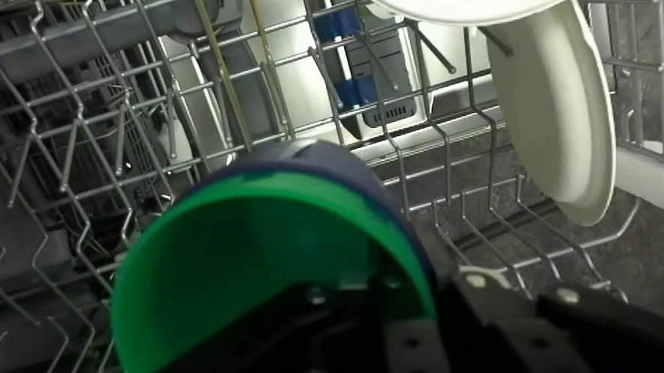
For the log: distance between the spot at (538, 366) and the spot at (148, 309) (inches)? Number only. 3.9
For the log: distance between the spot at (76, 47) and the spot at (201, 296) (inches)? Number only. 10.9
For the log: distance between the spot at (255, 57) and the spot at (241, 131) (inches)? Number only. 2.3
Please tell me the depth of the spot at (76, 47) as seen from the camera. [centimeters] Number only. 37.4
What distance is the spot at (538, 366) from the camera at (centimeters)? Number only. 9.3
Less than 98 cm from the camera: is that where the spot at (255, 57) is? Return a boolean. true
